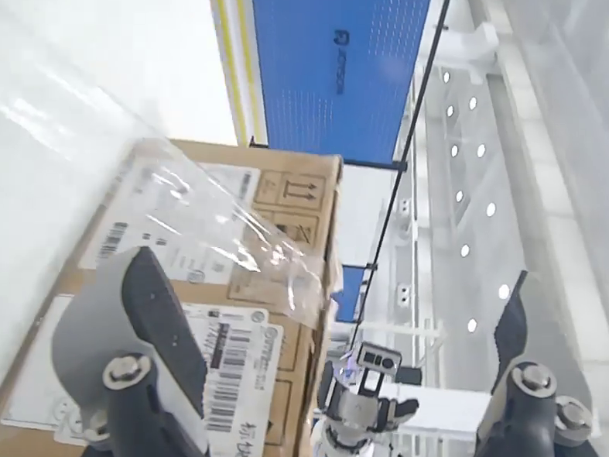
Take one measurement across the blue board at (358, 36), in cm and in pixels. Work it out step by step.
Actual span ≈ 91.3 cm
Edge pixels: (255, 23), (418, 44)
Apparent span = sqrt((418 - 255)^2 + (44 - 23)^2) = 164 px
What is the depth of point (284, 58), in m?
2.159
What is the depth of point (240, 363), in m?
0.205
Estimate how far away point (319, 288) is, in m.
0.234
